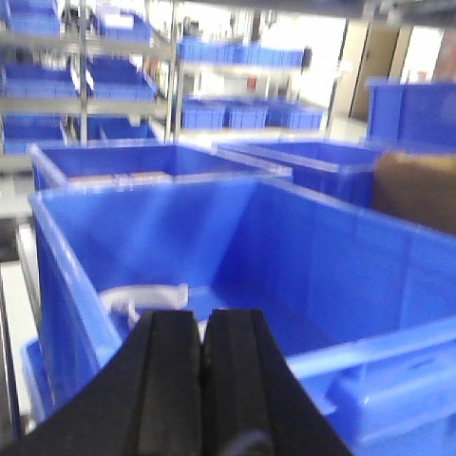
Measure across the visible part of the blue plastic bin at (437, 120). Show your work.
Real size: about 13.7 cm
Endpoints: (437, 145), (439, 82)
Size in the image = sqrt((439 - 437)^2 + (145 - 82)^2) = 63 px
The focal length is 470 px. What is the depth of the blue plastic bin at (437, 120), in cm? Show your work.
Distance from the camera = focal length * real size / size in the image = 470 * 13.7 / 63 = 102.2 cm
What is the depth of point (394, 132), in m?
1.135
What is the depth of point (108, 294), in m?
0.610
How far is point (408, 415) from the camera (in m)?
0.255
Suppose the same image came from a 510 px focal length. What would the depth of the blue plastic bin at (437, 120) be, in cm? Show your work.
Distance from the camera = focal length * real size / size in the image = 510 * 13.7 / 63 = 110.9 cm
